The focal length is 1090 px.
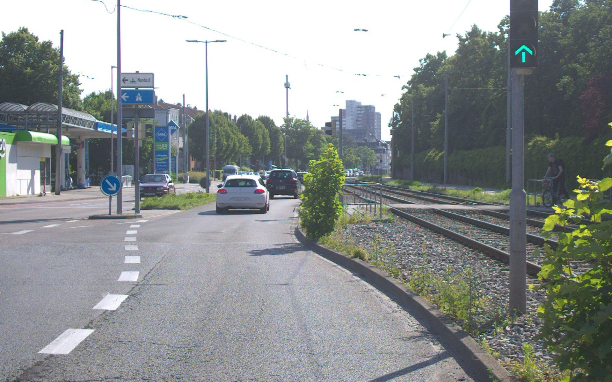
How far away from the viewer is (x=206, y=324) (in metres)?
10.9

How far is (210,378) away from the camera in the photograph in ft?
26.9

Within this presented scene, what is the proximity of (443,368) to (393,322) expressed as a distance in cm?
252

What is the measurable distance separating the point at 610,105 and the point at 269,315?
142 feet

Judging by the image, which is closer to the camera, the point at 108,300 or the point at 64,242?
the point at 108,300

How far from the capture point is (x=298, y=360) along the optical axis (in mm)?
8990

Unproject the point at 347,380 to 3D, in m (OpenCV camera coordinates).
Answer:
(0.32, 1.43, 8.11)

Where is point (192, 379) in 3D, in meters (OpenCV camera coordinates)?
(-0.82, 1.41, 8.06)

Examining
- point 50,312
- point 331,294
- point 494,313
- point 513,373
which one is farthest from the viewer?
point 331,294

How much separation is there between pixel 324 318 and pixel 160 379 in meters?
3.61

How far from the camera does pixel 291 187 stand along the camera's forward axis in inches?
2333

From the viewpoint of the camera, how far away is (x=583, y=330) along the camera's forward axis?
4.80m

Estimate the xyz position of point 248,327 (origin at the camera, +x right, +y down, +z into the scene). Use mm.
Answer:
(-543, 1368, 10687)

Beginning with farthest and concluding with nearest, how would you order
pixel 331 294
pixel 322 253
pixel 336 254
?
pixel 322 253 → pixel 336 254 → pixel 331 294

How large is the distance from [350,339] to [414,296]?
250 cm

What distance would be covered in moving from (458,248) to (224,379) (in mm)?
14174

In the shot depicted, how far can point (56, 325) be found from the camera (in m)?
10.9

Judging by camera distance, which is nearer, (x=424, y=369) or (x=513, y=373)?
(x=513, y=373)

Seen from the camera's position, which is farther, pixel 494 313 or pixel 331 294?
pixel 331 294

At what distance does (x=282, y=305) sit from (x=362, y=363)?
3792 millimetres

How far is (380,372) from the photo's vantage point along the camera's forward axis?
27.7ft

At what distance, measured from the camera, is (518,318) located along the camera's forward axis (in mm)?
10398

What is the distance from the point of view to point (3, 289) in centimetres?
1393
